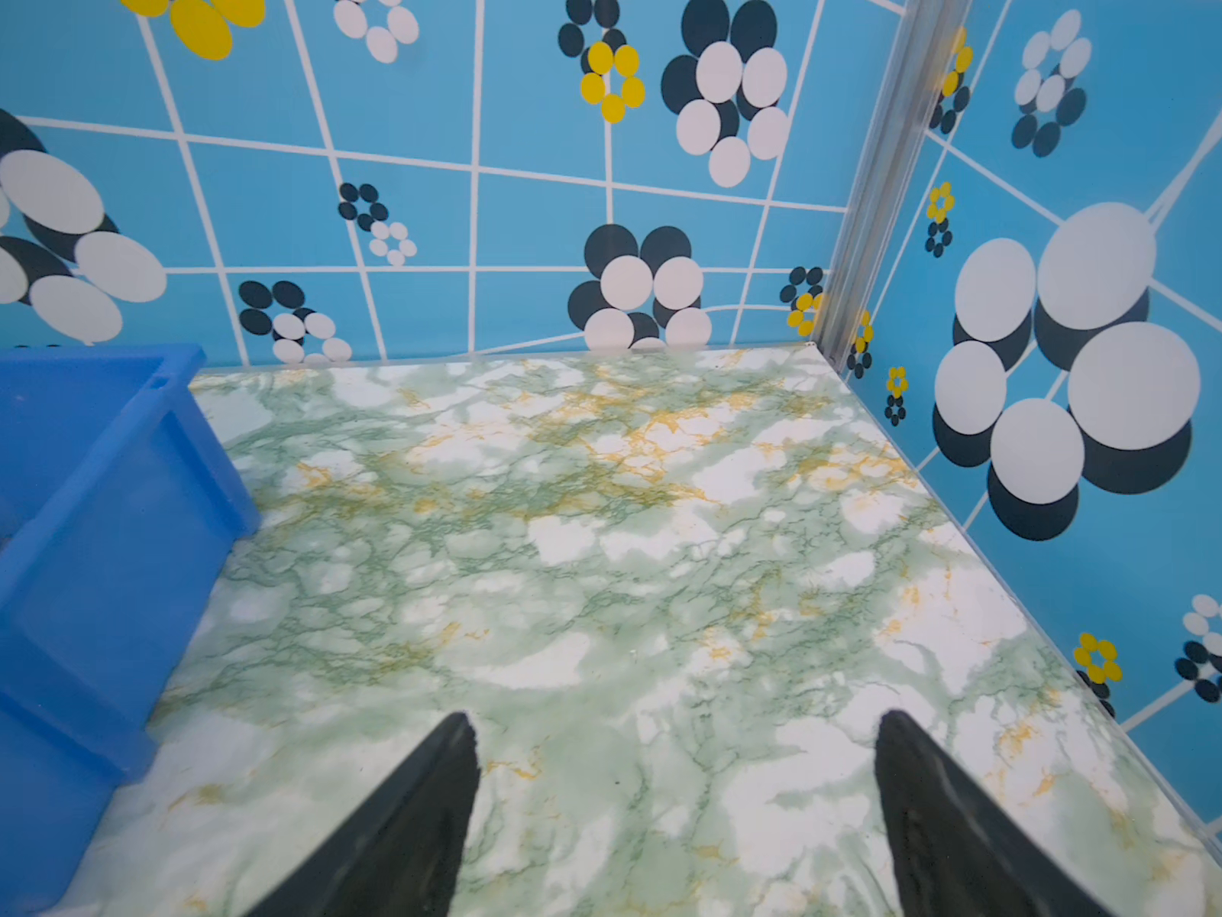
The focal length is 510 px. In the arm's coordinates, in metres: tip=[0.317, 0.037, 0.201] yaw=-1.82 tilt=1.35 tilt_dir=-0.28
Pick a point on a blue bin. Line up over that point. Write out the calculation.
Blue bin: pixel (76, 504)
Where the gripper would land: below the image
Error right in the image ≈ -0.231 m
Error up in the image ≈ 0.108 m
Image right, in the arm's axes = (cos(yaw), sin(yaw)) = (cos(-1.82), sin(-1.82)) = (-0.247, -0.969)
Image up, in the arm's axes = (-sin(yaw), cos(yaw)) = (0.969, -0.247)
Move = error right × image right + error up × image up = -0.231 × (-0.247, -0.969) + 0.108 × (0.969, -0.247) = (0.162, 0.197) m
Goal = tip + move = (0.317, 0.037) + (0.162, 0.197) = (0.479, 0.234) m
Length of the move = √(0.162² + 0.197²) = 0.255 m
Lined up before the move (within 0.02 m)? 0.255 ≥ 0.02, so no
